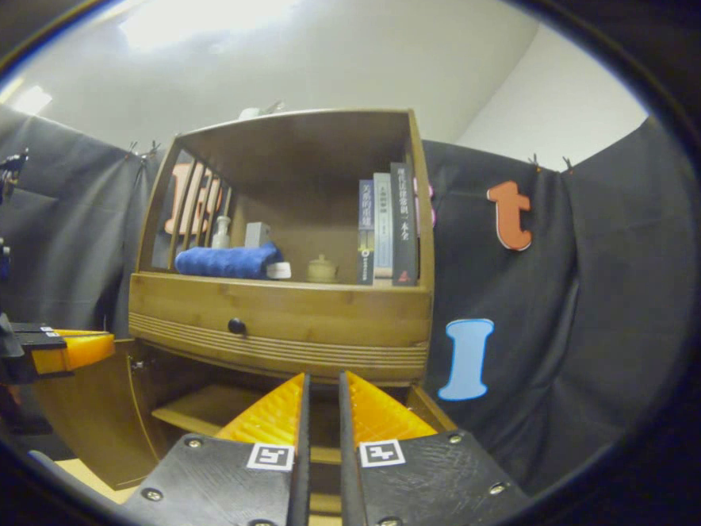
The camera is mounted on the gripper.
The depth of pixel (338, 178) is 28.2 inches.
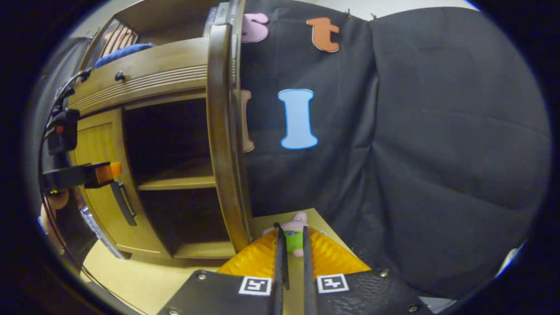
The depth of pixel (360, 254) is 39.0 inches.
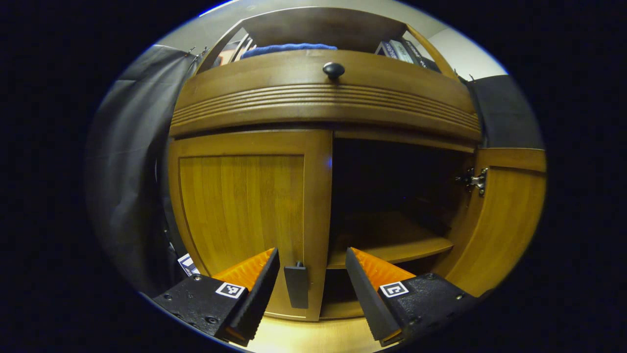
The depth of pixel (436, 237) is 9.3 inches.
